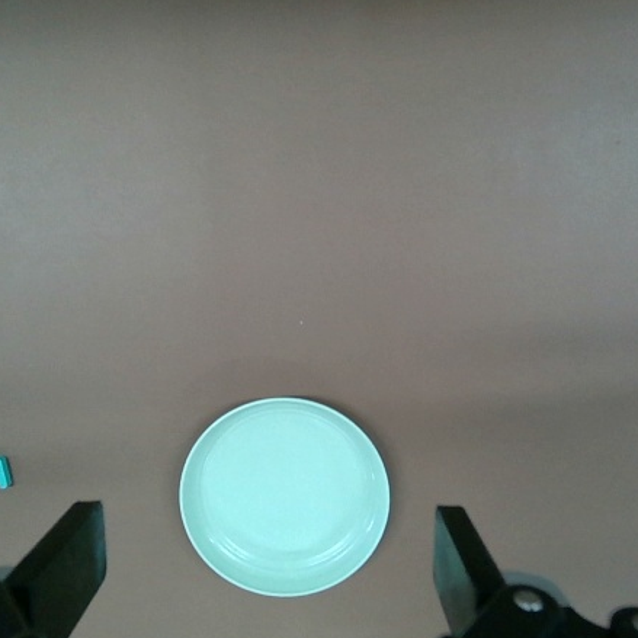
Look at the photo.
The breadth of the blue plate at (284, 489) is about 198 millimeters.
